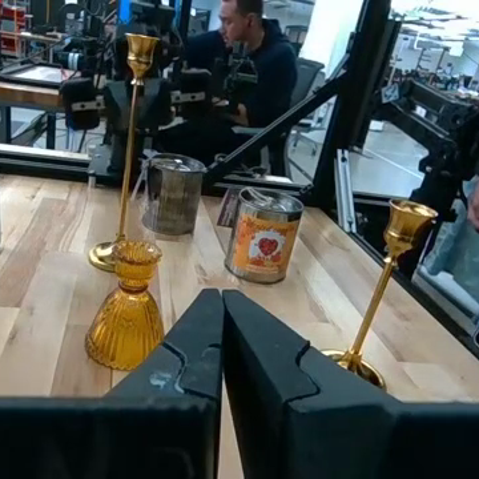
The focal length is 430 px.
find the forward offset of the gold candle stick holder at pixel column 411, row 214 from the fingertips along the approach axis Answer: Roughly 7.6 inches ahead of the tips.
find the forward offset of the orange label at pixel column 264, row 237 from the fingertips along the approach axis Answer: Roughly 14.4 inches ahead of the tips.
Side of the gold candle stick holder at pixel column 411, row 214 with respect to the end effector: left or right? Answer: Right, I think.
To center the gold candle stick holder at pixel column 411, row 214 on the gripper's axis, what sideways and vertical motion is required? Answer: Move 5.9 inches to the right and 1.1 inches down.
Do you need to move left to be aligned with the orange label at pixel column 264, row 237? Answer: nope
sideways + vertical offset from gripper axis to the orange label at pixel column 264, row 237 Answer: In the end effector's frame, pointing the fingers straight at the orange label at pixel column 264, row 237 calls for a shift of 3.2 inches to the right and 4.1 inches down.
